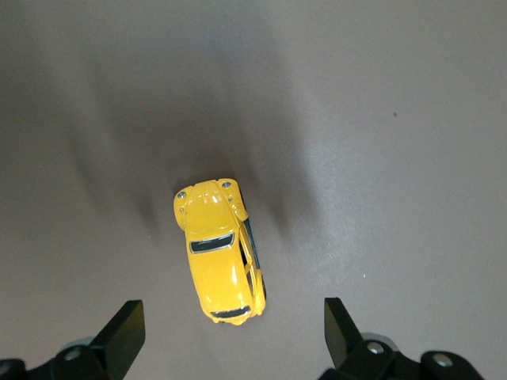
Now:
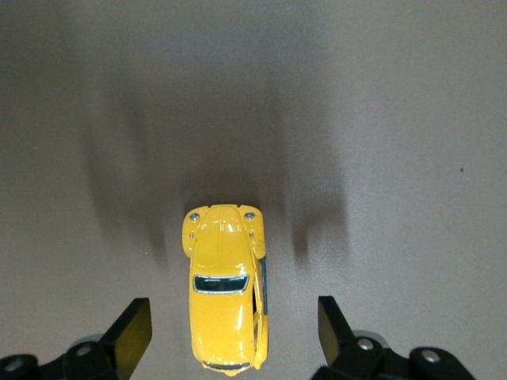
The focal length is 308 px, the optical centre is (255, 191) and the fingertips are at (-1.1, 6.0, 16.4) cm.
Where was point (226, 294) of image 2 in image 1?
[217, 250]
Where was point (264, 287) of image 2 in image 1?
[253, 245]
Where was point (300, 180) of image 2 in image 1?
[265, 150]
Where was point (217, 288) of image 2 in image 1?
[210, 247]
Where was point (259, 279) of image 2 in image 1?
[245, 236]
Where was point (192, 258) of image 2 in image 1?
[185, 229]
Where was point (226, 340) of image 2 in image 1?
[226, 290]
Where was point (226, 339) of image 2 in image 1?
[226, 288]
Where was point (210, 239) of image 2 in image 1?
[197, 210]
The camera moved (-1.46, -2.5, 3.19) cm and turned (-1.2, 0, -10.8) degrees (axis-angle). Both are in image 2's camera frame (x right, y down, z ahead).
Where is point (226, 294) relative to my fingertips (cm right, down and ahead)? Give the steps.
Match in image 1: (217, 250)
Lens distortion: small
With the camera's turn undone = (217, 250) rotated by (1.2, 0, 10.8) degrees = (207, 235)
Parallax in y = 235 - 294 = -59 px
Pixels from centre = 235 - 191 = 44 px
Depth = (focal length * move down - pixels from centre * move ahead) / parallax = (308 * (-2.5) - 44 * 3.19) / (-59) = (-770 - 140.36) / (-59) = -910.36 / (-59) = 15.4 cm
Right of the camera = (x - centre x) * depth / focal length = (226 - 255) * 15.4 / 308 = -1.5 cm
Down from the camera = (y - centre y) * depth / focal length = (294 - 191) * 15.4 / 308 = 5.2 cm
Offset = (right, down, depth) - fingertips = (-1.5, 5.2, 15.4) - (-1.1, 6.0, 16.4) = (-0.4, -0.8, -1.0) cm
Between the fingers? yes
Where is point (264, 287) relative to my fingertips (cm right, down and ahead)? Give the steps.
Match in image 1: (253, 245)
Lens distortion: small
With the camera's turn undone = (253, 245) rotated by (1.2, 0, 10.8) degrees = (244, 237)
Parallax in y = 237 - 287 = -50 px
Pixels from centre = 237 - 191 = 46 px
Depth = (focal length * move down - pixels from centre * move ahead) / parallax = (308 * (-2.5) - 46 * 3.19) / (-50) = (-770 - 146.74) / (-50) = -916.74 / (-50) = 18.3 cm
Right of the camera = (x - centre x) * depth / focal length = (264 - 255) * 18.3 / 308 = 0.5 cm
Down from the camera = (y - centre y) * depth / focal length = (287 - 191) * 18.3 / 308 = 5.7 cm
Offset = (right, down, depth) - fingertips = (0.5, 5.7, 18.3) - (-1.1, 6.0, 16.4) = (1.6, -0.3, 1.9) cm
Between the fingers? no
